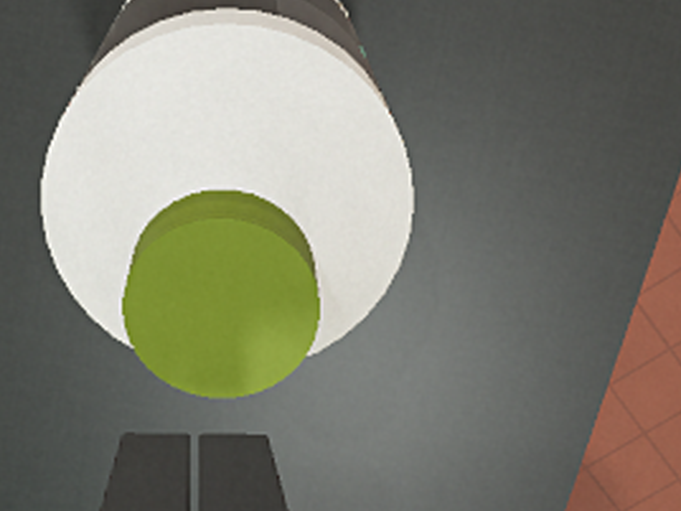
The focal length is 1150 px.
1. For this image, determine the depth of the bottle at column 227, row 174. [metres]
0.185 metres
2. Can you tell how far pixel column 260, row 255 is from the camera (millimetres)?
171 millimetres
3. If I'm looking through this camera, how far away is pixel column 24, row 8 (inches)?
11.7 inches
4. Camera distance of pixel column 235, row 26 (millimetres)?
201 millimetres
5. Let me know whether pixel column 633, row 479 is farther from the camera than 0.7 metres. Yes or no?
no
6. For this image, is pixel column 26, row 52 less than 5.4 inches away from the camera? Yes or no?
no
